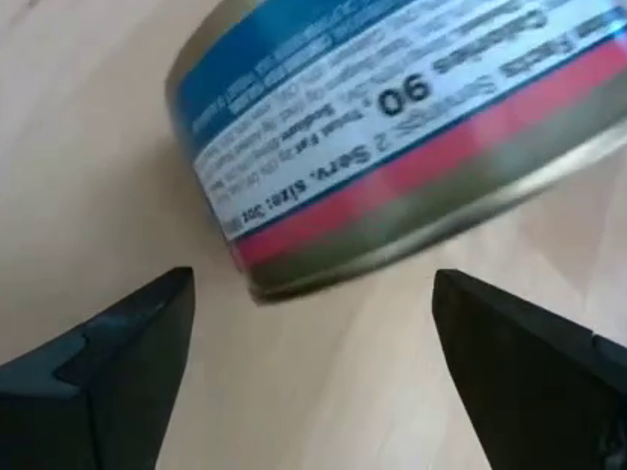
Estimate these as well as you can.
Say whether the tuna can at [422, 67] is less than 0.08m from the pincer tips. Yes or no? Yes
